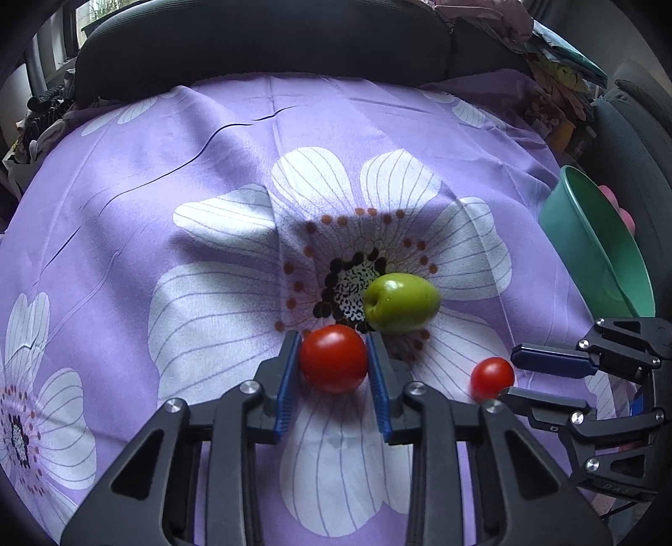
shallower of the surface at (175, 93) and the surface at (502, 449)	The surface at (502, 449)
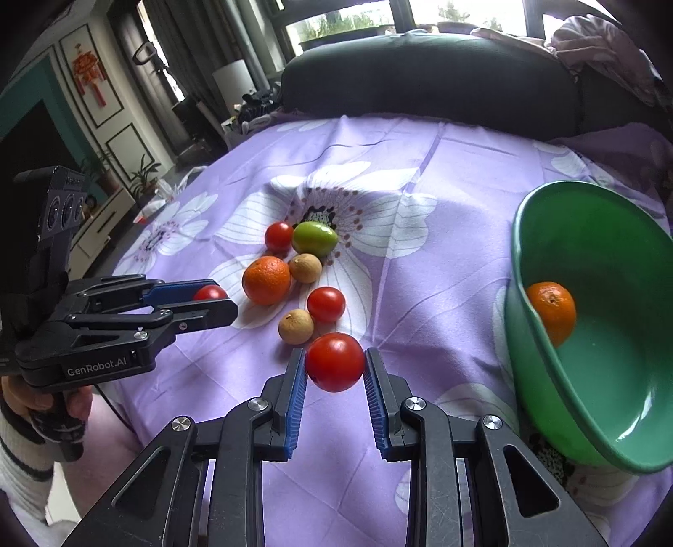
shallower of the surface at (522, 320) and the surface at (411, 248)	The surface at (522, 320)
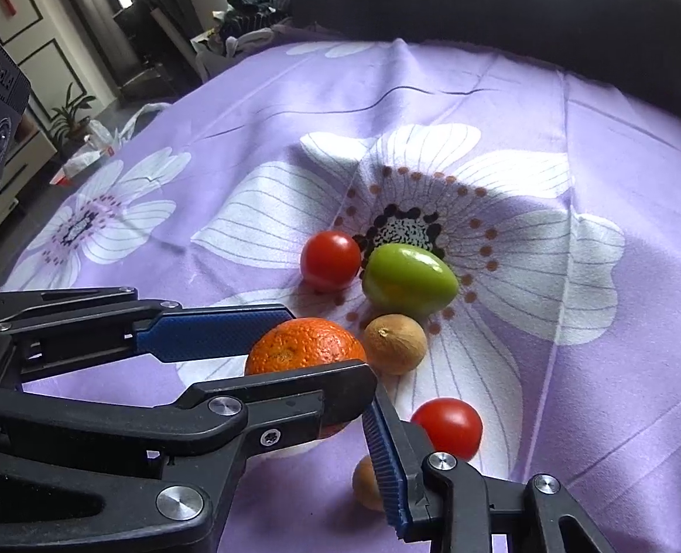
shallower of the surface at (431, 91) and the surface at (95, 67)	The surface at (431, 91)
